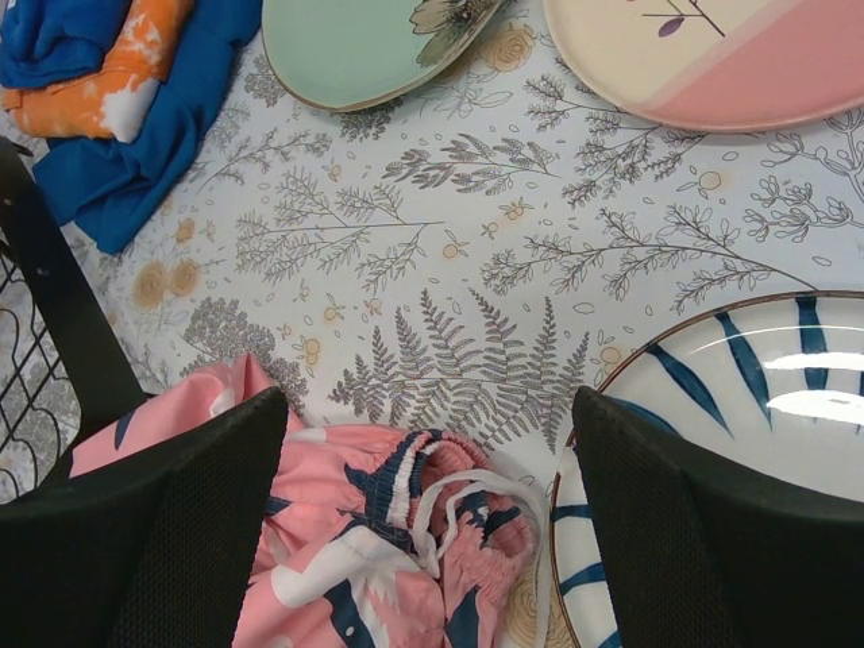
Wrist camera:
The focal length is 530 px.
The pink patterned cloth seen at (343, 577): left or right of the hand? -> left
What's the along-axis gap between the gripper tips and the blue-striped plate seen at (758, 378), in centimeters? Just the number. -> 4.4
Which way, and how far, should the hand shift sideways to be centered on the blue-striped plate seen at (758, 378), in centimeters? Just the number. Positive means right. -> 13.6
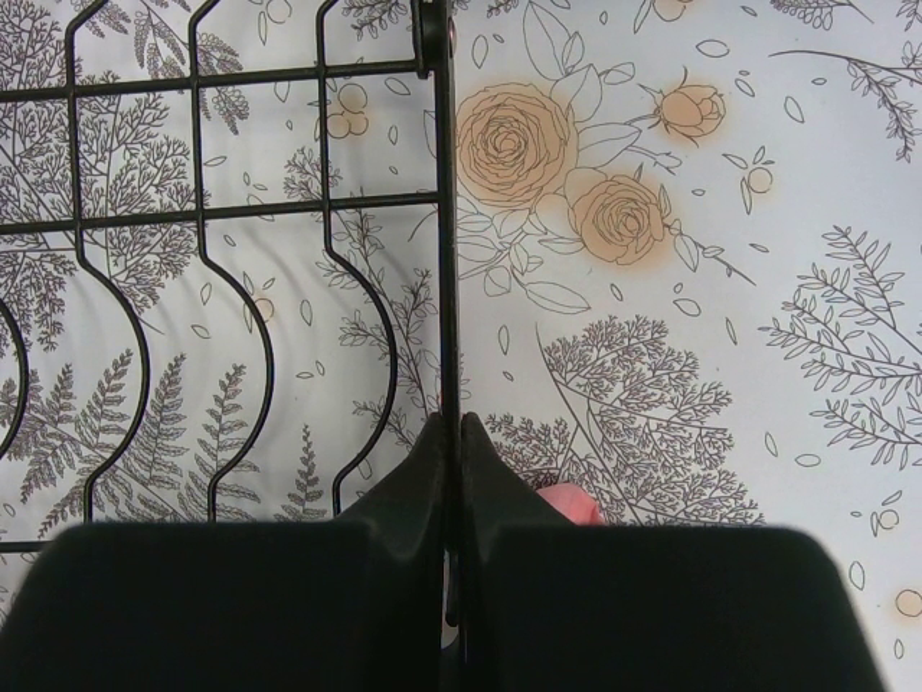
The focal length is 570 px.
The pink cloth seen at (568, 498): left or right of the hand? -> right
